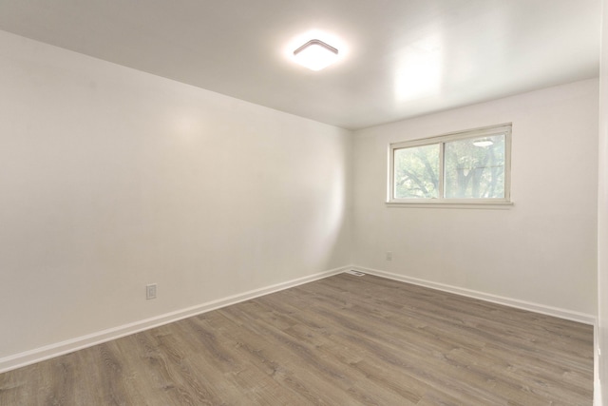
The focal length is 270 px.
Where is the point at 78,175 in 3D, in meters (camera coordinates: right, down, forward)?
(-1.80, -0.22, 2.18)

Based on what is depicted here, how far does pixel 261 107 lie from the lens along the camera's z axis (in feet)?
11.2

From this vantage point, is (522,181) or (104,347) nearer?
(104,347)

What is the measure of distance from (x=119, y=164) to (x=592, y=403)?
3.69m

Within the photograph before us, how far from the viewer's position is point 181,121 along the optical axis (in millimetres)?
2734

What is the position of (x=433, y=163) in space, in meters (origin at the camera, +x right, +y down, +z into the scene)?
(1.82, -0.56, 3.84)

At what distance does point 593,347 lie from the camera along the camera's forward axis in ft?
7.20

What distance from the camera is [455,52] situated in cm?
217

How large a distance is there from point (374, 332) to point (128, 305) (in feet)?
7.24

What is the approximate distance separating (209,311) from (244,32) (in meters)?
2.62

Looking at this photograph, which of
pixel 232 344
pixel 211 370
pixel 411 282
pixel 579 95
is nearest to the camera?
pixel 211 370

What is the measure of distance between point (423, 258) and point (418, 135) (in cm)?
173

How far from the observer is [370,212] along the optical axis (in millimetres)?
4453

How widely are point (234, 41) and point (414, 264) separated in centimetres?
350

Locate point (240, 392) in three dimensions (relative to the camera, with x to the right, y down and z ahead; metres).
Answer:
(-0.39, 1.17, 1.69)

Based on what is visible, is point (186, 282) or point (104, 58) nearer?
point (104, 58)

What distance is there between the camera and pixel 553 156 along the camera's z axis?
9.25 ft

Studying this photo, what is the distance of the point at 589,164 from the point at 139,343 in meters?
4.39

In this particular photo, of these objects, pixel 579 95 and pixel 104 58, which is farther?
pixel 579 95

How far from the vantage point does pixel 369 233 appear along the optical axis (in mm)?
4465

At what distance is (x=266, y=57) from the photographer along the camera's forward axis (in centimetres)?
224

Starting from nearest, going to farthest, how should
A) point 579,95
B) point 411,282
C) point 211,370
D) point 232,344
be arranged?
point 211,370
point 232,344
point 579,95
point 411,282

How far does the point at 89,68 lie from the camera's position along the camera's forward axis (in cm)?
222
